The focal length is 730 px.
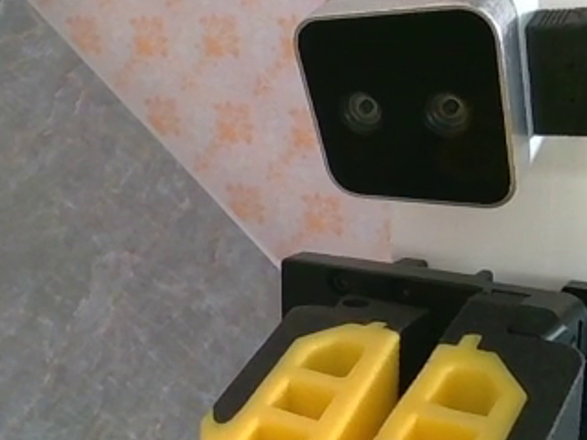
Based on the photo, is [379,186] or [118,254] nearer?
[379,186]

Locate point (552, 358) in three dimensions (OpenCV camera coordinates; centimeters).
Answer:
(4.4, 2.4, 12.6)

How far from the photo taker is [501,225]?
163 mm

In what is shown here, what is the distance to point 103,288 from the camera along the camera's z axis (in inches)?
22.79

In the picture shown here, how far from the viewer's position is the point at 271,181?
2.674 ft

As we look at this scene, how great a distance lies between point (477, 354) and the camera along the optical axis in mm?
130

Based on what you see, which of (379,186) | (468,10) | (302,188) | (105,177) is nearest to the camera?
(468,10)

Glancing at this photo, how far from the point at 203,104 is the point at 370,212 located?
22.8 cm

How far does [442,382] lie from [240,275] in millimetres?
580

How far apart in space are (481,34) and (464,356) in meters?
0.056

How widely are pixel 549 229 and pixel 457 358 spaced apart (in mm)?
44

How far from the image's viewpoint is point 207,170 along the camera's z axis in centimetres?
84.8

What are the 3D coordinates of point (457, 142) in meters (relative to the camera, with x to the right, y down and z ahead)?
(0.032, -0.015, 0.143)

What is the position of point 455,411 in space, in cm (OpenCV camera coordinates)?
(2.7, 3.2, 12.0)

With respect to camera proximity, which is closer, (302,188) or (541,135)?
(541,135)

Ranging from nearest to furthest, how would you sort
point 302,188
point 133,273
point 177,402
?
point 177,402, point 133,273, point 302,188

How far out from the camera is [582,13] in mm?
130

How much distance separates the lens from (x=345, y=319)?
0.150 metres

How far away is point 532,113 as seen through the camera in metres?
0.140

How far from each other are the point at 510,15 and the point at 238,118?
0.692 m

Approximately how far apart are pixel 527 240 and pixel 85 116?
2.034ft

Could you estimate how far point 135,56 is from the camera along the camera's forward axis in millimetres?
844

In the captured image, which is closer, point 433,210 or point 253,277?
point 433,210
